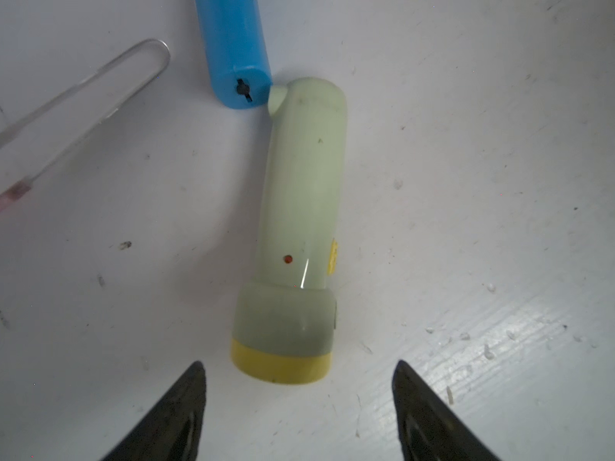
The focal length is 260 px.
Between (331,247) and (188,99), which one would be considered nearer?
(331,247)

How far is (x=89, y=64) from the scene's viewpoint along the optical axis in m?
0.15

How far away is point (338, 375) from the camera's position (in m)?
0.14

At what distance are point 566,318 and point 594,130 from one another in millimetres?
93

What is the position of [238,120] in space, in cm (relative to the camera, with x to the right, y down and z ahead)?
(-3.9, -5.8, 14.4)

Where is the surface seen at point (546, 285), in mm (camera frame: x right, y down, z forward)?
(123, 26, 139)

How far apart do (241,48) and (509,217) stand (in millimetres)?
155

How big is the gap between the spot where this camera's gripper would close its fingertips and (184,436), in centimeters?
4.0

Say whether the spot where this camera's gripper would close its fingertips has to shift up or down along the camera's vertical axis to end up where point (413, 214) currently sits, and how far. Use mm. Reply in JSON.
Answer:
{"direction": "up", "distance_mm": 57}

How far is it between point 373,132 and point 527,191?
8.5cm

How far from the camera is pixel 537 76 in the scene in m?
0.14

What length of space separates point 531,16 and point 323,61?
0.12 meters

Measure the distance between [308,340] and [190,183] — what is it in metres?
0.10

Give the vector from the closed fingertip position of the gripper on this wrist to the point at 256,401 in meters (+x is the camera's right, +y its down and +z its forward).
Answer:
(-0.024, 0.037, 0.044)

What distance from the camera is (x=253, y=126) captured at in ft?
0.47

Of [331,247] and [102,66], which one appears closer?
[331,247]

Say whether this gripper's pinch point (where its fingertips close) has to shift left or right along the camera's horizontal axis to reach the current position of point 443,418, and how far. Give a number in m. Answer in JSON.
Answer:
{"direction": "right", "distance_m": 0.039}

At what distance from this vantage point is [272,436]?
13.9 cm

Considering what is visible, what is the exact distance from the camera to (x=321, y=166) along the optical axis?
0.12 meters

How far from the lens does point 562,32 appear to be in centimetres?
14.3

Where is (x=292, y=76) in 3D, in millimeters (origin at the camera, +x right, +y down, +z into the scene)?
(-9, -82, 144)

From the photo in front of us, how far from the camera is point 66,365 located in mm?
144

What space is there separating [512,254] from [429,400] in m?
0.10

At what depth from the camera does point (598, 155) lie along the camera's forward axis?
14.0cm
